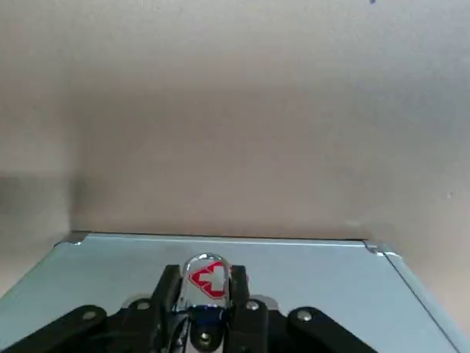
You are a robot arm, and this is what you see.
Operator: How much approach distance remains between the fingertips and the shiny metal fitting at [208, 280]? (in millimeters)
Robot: 12 mm
